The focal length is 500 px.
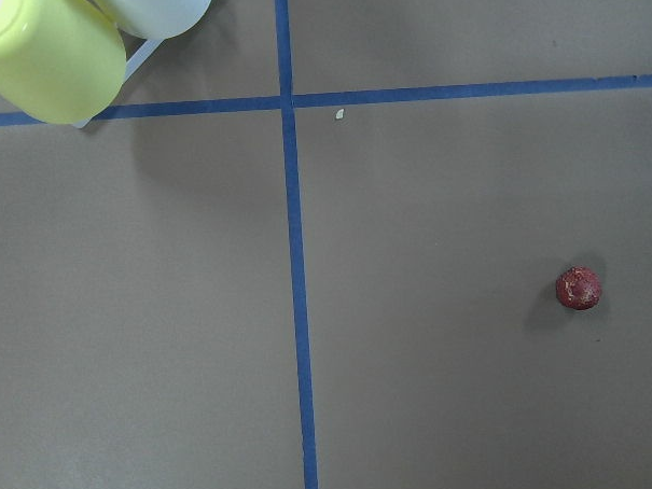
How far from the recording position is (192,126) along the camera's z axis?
378 millimetres

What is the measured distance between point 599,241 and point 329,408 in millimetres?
240

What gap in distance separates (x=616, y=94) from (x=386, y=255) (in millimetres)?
213

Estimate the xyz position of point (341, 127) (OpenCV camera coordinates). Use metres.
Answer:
(0.011, -0.088, 0.378)

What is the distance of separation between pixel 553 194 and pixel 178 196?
11.10 inches

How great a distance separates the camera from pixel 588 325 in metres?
0.38

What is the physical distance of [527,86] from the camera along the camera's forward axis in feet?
1.24

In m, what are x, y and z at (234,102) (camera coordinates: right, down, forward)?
(-0.069, -0.106, 0.378)

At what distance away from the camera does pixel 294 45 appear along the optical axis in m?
0.38

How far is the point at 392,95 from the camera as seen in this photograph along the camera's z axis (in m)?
0.38

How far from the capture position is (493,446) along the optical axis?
0.38 meters

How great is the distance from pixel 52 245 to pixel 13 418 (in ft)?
0.44

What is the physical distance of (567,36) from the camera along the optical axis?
37.7cm

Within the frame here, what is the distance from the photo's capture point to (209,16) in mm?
378

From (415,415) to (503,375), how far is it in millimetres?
73

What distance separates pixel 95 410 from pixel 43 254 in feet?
0.40

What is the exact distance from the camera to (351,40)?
378 millimetres

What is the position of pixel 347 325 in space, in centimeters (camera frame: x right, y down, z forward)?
(1.6, 6.1, 37.6)
